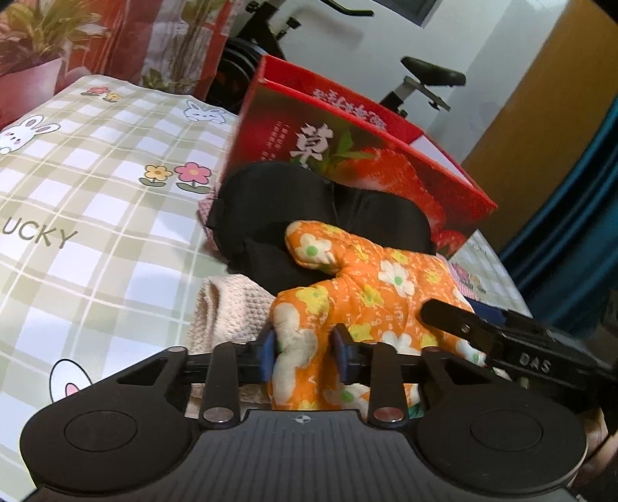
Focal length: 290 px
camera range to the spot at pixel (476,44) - 0.913 m.
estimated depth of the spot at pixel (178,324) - 0.173 m.
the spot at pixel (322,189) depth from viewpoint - 0.248 m.
